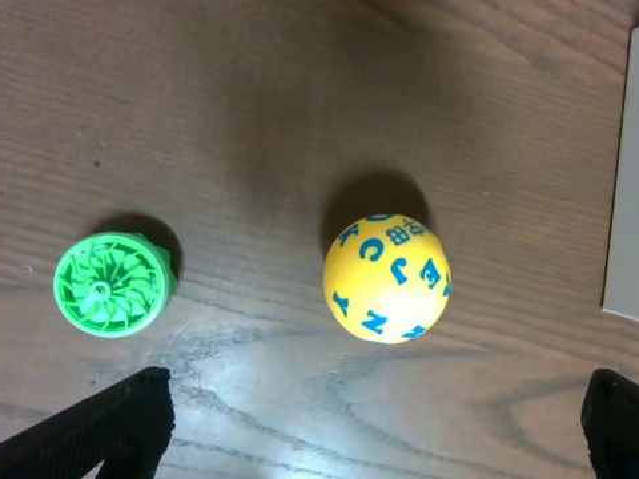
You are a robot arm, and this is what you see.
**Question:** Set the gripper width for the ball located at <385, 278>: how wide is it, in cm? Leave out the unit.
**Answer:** 6.2

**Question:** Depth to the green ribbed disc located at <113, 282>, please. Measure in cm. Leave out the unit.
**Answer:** 20.5

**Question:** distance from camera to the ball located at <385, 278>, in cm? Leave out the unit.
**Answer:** 19.6

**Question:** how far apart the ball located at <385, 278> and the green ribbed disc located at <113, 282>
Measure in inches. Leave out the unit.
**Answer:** 5.1

